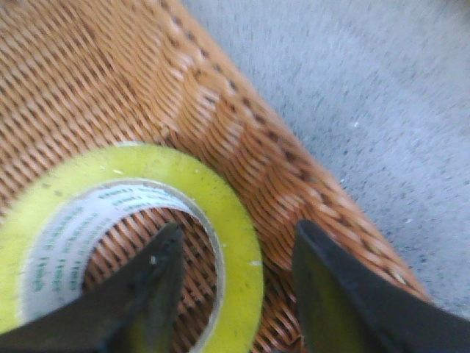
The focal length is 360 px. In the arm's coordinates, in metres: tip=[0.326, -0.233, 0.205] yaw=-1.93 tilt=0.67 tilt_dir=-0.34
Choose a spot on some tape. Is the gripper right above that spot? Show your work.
Tape: pixel (51, 231)
Where the gripper would land: (233, 267)
Error right in the image ≈ -0.076 m
Error up in the image ≈ 0.013 m
Image right, in the arm's axes = (cos(yaw), sin(yaw)) = (cos(-1.93), sin(-1.93)) = (-0.352, -0.936)
Image up, in the arm's axes = (-sin(yaw), cos(yaw)) = (0.936, -0.352)
Move = error right × image right + error up × image up = -0.076 × (-0.352, -0.936) + 0.013 × (0.936, -0.352) = (0.039, 0.067) m
New position = tip + move = (0.326, -0.233) + (0.039, 0.067) = (0.365, -0.166) m
Length of the move = √(0.039² + 0.067²) = 0.078 m
Lined up (within 0.02 m)? 0.078 ≥ 0.02, so no
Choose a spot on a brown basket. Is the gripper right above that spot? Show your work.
Brown basket: pixel (100, 73)
Where the gripper would land: (233, 267)
Error right in the image ≈ -0.085 m
Error up in the image ≈ 0.115 m
Image right, in the arm's axes = (cos(yaw), sin(yaw)) = (cos(-1.93), sin(-1.93)) = (-0.352, -0.936)
Image up, in the arm's axes = (-sin(yaw), cos(yaw)) = (0.936, -0.352)
Move = error right × image right + error up × image up = -0.085 × (-0.352, -0.936) + 0.115 × (0.936, -0.352) = (0.138, 0.039) m
New position = tip + move = (0.326, -0.233) + (0.138, 0.039) = (0.464, -0.194) m
Length of the move = √(0.138² + 0.039²) = 0.143 m
Lined up (within 0.02 m)? 0.143 ≥ 0.02, so no
